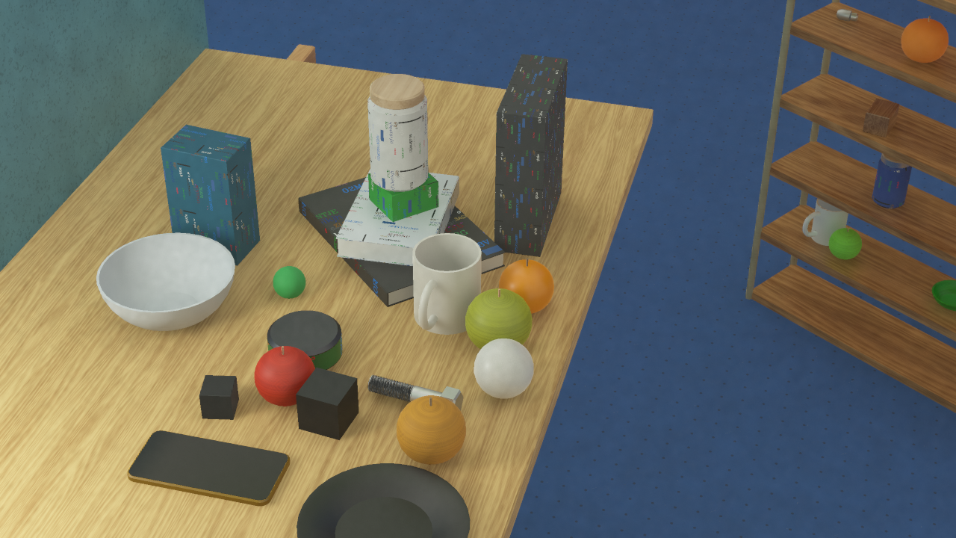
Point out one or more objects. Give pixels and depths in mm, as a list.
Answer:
- can [308, 336]: 1673 mm
- phone [209, 468]: 1535 mm

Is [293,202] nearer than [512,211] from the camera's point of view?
No

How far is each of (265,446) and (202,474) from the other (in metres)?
0.08

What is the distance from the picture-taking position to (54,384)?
5.431ft

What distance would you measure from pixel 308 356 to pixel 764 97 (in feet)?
8.05

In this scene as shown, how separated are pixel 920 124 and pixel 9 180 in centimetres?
170.1

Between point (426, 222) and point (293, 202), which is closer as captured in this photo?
point (426, 222)

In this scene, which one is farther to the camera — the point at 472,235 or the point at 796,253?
the point at 796,253

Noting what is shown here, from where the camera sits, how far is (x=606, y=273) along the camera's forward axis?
3.18 m

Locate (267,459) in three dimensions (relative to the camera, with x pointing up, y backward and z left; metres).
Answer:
(-0.200, -1.547, 0.221)

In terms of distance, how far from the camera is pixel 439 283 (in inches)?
66.62

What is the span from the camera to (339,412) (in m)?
1.56

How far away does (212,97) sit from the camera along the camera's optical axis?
7.207ft

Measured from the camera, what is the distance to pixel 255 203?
1854 mm

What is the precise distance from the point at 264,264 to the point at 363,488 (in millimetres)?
435

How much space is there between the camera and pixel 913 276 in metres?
2.89

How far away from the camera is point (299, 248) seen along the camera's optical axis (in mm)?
1877

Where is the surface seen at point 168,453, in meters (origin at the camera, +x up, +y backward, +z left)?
(-0.195, -1.553, 0.327)
